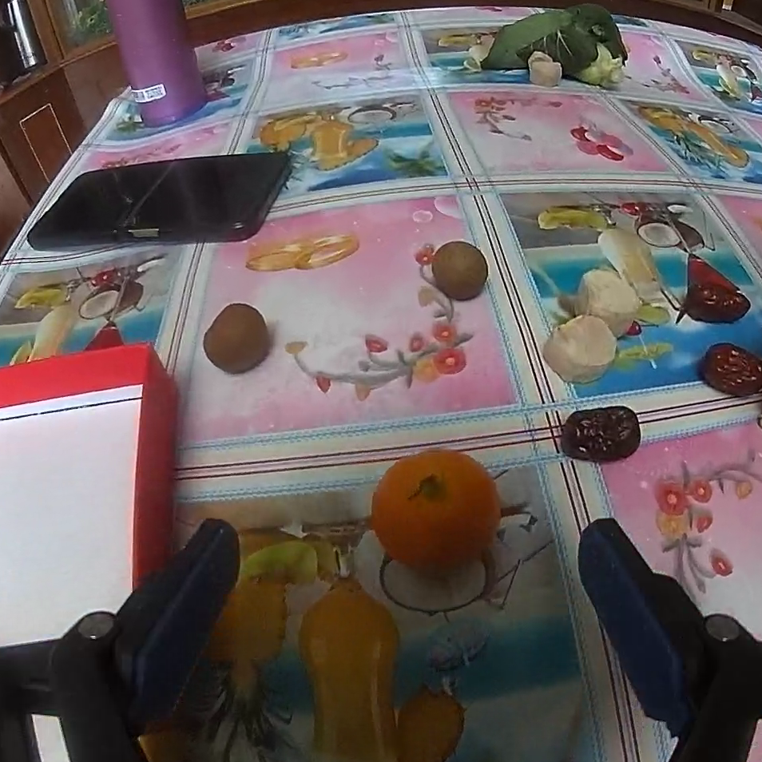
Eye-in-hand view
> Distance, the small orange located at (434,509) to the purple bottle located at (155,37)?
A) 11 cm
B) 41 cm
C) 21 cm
B
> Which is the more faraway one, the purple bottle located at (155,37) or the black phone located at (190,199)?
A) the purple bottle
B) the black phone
A
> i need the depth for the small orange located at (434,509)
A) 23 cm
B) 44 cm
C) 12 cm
C
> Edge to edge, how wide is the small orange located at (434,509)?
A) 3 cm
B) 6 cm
A
